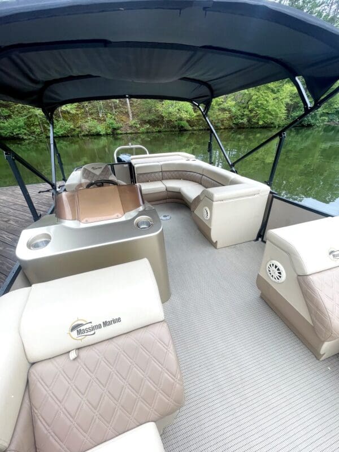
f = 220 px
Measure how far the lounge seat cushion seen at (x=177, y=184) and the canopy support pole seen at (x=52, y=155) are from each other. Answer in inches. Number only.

59.8

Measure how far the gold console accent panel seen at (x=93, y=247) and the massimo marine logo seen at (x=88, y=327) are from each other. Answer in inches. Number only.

17.8

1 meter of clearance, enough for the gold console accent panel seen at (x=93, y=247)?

Yep

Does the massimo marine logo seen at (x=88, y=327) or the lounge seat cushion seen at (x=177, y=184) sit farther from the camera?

lounge seat cushion

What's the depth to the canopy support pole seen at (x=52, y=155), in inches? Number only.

96.4

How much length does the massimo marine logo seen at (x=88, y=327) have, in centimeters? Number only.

20.2

